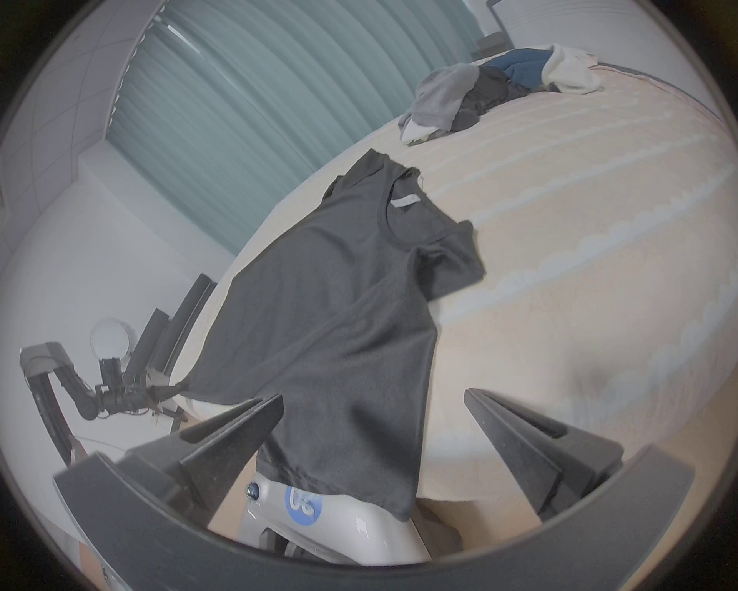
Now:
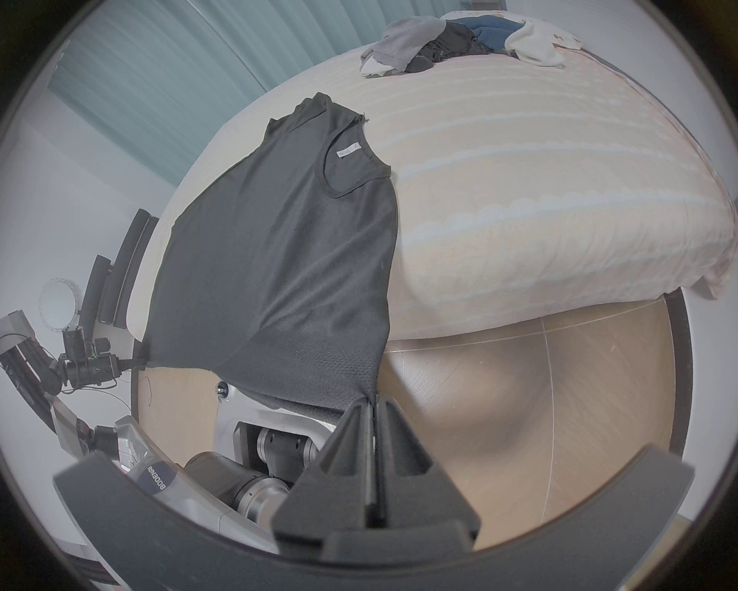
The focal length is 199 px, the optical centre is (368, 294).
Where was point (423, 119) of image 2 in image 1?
[503, 185]
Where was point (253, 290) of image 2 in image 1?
[279, 447]
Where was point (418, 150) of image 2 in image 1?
[518, 239]
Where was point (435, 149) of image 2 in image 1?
[545, 235]
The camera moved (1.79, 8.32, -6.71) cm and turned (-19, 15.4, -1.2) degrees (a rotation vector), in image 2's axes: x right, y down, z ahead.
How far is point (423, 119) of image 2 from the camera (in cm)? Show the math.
Same point in image 1: (503, 185)
Lens distortion: too large to triangulate
Estimated depth ≈ 20.7 cm
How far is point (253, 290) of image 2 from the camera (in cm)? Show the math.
Same point in image 1: (279, 447)
Lens distortion: too large to triangulate
Estimated depth ≈ 20.8 cm
